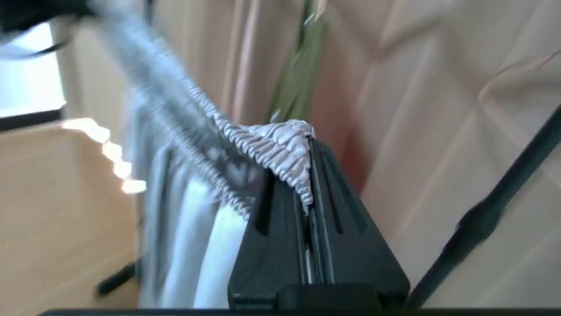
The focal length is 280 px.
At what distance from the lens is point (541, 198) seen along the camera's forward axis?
0.437 m

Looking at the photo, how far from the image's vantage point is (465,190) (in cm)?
49.6

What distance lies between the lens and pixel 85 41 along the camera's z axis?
1.030 m

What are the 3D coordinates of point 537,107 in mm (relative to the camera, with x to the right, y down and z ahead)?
(370, -74, 399)

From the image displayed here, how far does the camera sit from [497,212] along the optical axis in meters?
0.315

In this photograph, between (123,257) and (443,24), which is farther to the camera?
(123,257)

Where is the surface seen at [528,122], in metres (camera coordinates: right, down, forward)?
(0.366, -0.054, 0.410)

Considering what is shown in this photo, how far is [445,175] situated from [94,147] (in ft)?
4.854

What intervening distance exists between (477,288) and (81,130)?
65.70 inches

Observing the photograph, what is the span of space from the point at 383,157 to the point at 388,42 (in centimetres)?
21.8

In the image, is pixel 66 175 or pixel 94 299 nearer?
pixel 94 299

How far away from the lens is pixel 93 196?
1.196m

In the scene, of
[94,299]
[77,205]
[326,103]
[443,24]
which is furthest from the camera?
[77,205]

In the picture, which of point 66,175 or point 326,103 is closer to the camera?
point 326,103

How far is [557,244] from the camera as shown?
17.59 inches

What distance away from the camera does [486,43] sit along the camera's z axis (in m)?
0.415

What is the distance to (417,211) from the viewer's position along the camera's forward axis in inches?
22.30

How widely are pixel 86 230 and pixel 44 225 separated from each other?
156 mm

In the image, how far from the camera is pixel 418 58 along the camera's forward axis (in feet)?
1.558

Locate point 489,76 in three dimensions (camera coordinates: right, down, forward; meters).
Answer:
(0.321, -0.125, 0.425)

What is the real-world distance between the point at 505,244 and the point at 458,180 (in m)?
0.136

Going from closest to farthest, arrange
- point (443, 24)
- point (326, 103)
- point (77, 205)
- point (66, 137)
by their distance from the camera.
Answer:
point (443, 24), point (326, 103), point (77, 205), point (66, 137)

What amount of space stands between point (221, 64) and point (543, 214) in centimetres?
69.5
